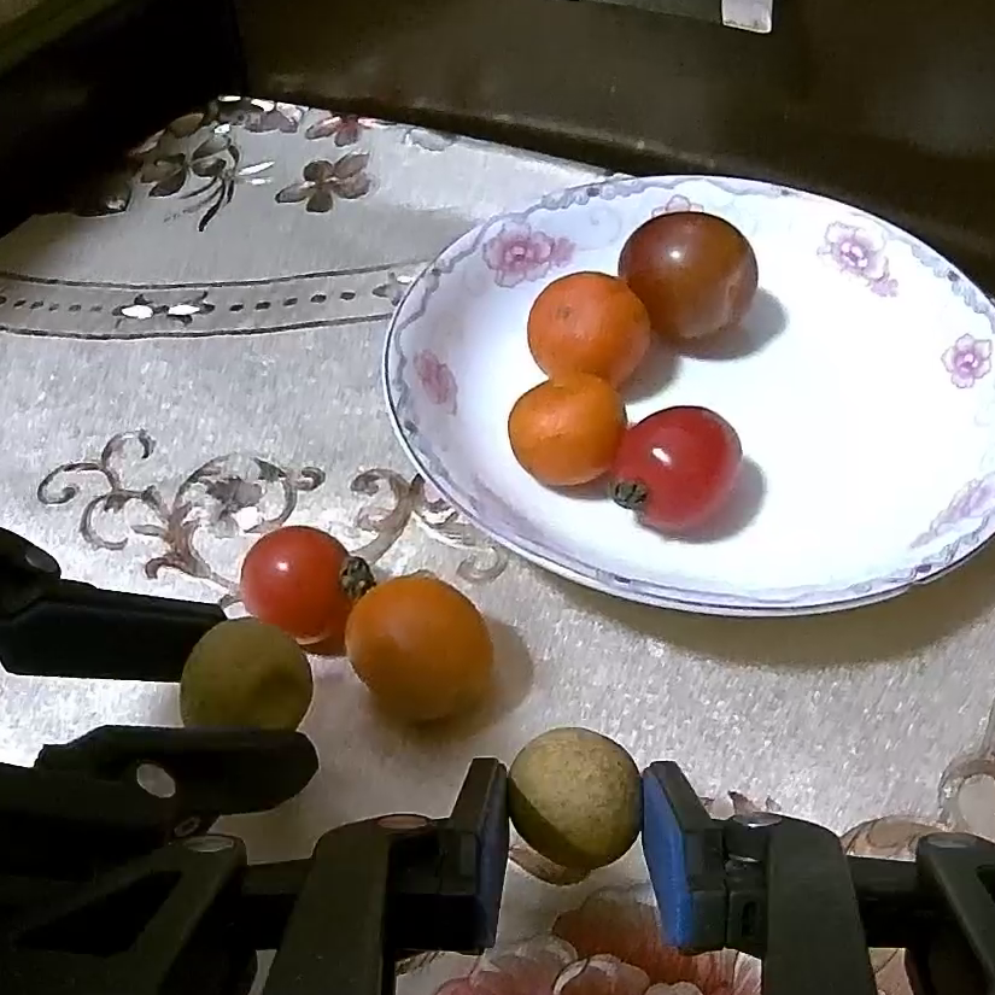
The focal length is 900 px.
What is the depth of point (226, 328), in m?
0.288
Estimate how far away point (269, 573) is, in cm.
20.3
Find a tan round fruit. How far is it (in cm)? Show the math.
Position in the image: (575, 805)
Endpoints: (574, 727), (574, 883)
Size in the image = 883 - 727 = 156 px
Real size ~ 2.6 cm
Distance from the camera = focal length * real size / size in the image = 900 * 2.6 / 156 = 15.0 cm
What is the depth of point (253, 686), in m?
0.161
